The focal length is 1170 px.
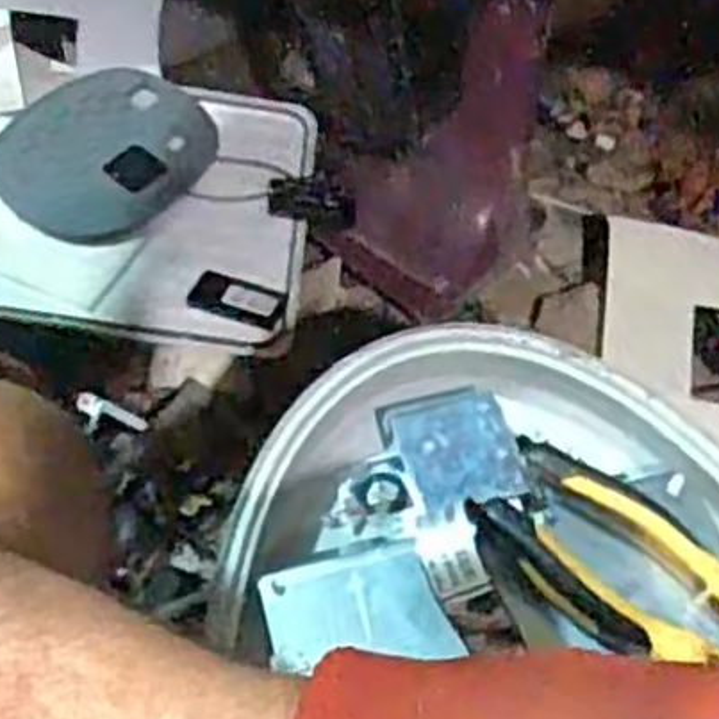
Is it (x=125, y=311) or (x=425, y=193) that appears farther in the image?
(x=425, y=193)

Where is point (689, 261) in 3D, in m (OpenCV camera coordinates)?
(0.301, -0.090, 1.058)

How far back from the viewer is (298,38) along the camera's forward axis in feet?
4.113

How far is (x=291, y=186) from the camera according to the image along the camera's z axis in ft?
3.296

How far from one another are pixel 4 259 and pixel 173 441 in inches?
7.67

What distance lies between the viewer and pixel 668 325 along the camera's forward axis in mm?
1053

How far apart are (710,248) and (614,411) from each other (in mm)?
581

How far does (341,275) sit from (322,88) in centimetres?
36.0

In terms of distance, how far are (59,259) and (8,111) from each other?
15.4 centimetres

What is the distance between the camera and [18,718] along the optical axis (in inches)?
9.66

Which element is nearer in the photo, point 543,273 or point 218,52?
point 543,273

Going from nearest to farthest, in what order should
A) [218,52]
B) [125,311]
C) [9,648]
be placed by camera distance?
1. [9,648]
2. [125,311]
3. [218,52]

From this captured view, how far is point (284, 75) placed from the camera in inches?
51.16

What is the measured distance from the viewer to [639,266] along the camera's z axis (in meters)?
1.068

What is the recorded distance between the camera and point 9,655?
253mm

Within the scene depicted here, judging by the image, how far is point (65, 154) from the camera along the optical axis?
0.968 m

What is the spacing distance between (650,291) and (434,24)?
0.400 m

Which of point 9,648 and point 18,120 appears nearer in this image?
point 9,648

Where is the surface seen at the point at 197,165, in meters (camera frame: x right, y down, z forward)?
(-0.136, -0.164, 0.980)

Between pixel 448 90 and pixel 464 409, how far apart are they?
88.0 centimetres

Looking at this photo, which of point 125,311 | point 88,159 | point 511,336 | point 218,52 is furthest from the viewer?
point 218,52

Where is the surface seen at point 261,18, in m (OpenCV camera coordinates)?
(-0.104, -0.361, 1.226)

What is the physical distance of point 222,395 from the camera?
37.04 inches
